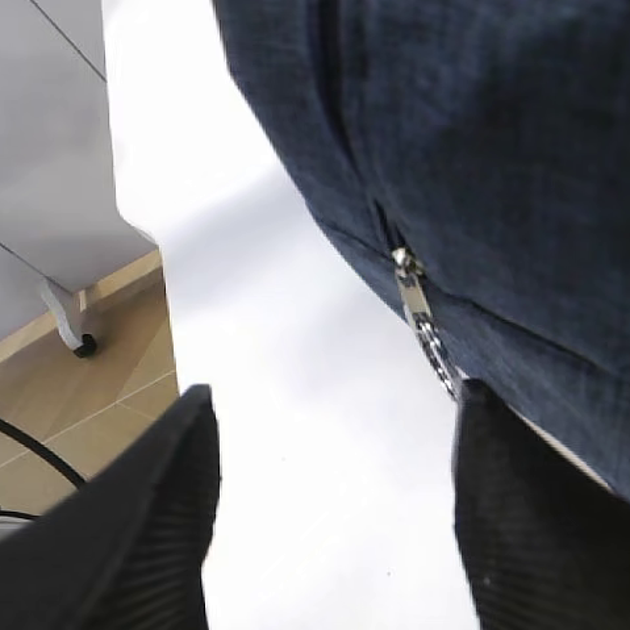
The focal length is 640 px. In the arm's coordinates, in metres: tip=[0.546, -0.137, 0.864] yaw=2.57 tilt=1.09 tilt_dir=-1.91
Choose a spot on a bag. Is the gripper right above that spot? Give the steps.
Bag: pixel (543, 158)
Going straight down, the gripper lands at: (465, 552)
Gap right in the image ~ 0.048 m
Gap up in the image ~ 0.006 m
Image right, in the arm's axes = (cos(yaw), sin(yaw)) = (cos(2.57), sin(2.57)) = (-0.841, 0.541)
Image up, in the arm's axes = (-sin(yaw), cos(yaw)) = (-0.541, -0.841)
Move = gap right * image right + gap up * image up = 0.048 * (-0.841, 0.541) + 0.006 * (-0.541, -0.841) = (-0.044, 0.021) m
Target = tip + move = (0.546, -0.137) + (-0.044, 0.021) = (0.502, -0.116) m
Distance to move = sqrt((-0.044)**2 + 0.021**2) = 0.049 m
Lined up (within 0.02 m)? 0.049 >= 0.02, so no
